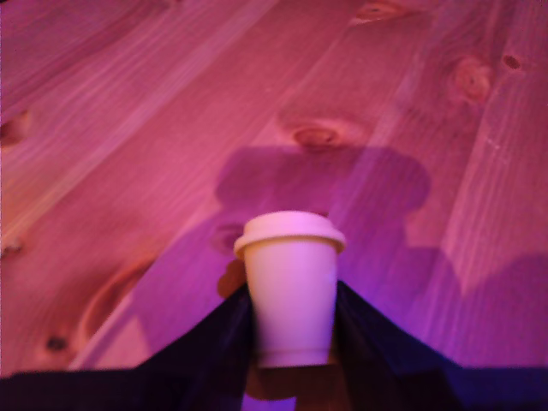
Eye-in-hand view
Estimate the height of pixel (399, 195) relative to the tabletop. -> 0 millimetres
